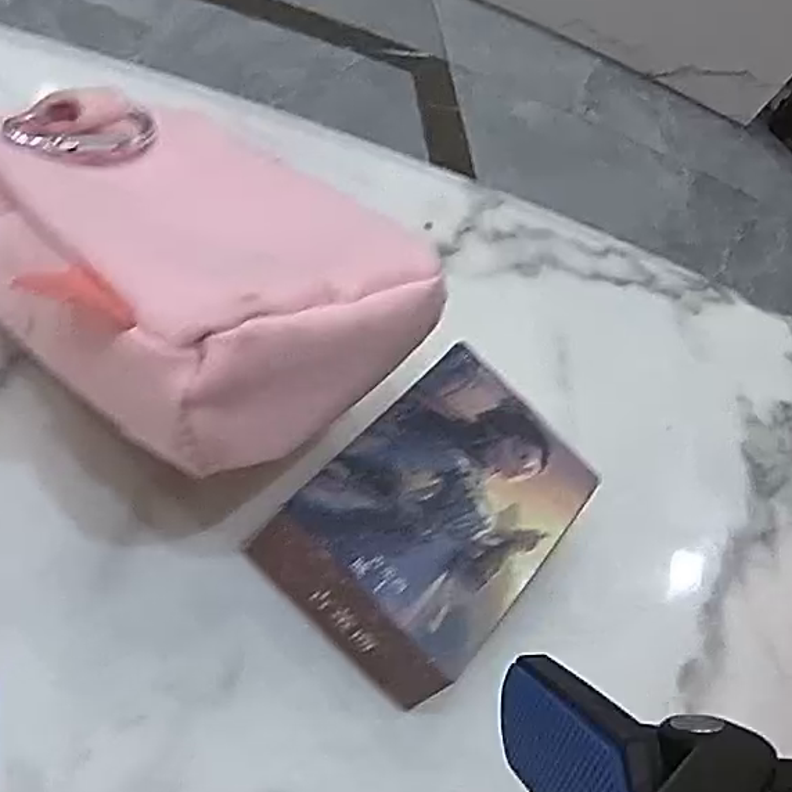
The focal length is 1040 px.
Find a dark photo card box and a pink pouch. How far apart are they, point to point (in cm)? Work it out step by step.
Dark photo card box: pixel (421, 533), depth ~ 24.5 cm
Pink pouch: pixel (220, 302), depth ~ 19.7 cm
Offset across the image ~ 6.8 cm
Depth offset = 24.5 - 19.7 = 4.8 cm
Straight-line distance = sqrt(offset across the image**2 + depth offset**2) = sqrt(6.8**2 + 4.8**2) = 8.3 cm
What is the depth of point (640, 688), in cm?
28.0
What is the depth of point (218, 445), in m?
0.21
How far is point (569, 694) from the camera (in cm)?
12.4
